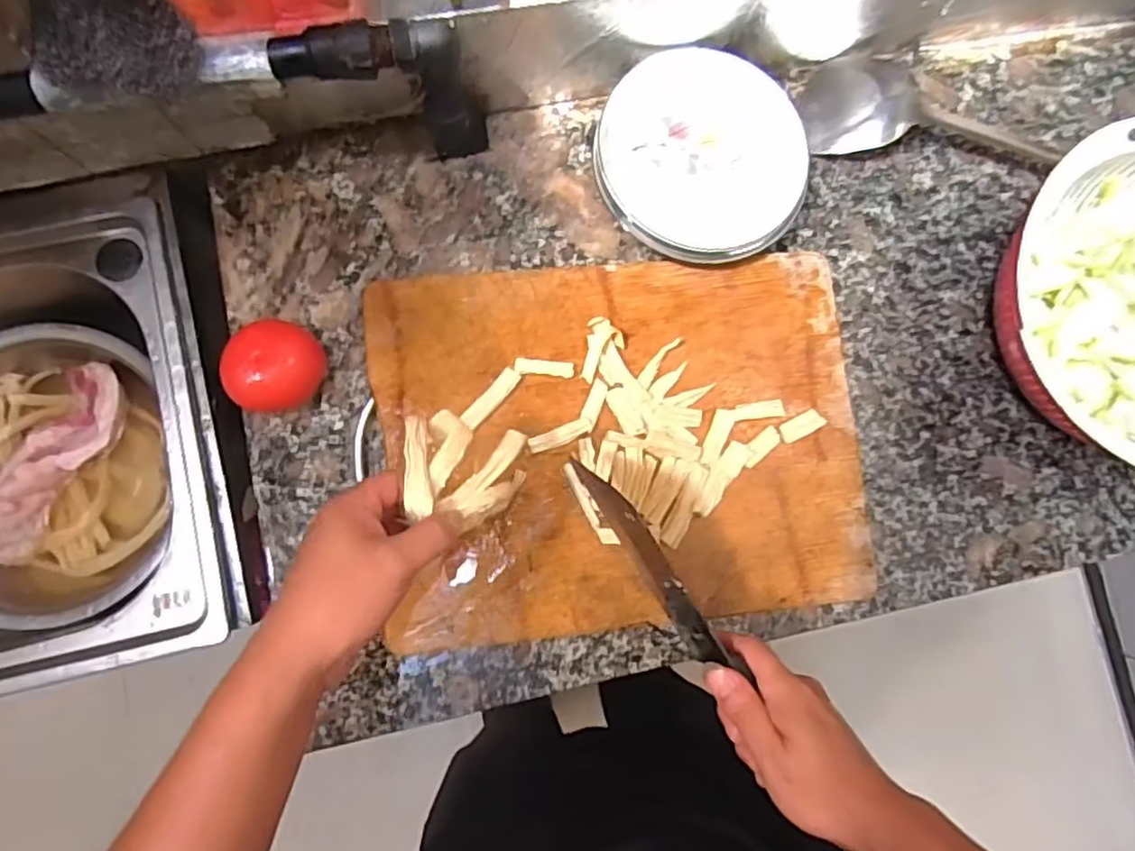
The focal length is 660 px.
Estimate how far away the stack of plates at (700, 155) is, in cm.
55.3
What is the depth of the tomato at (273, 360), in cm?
51.1
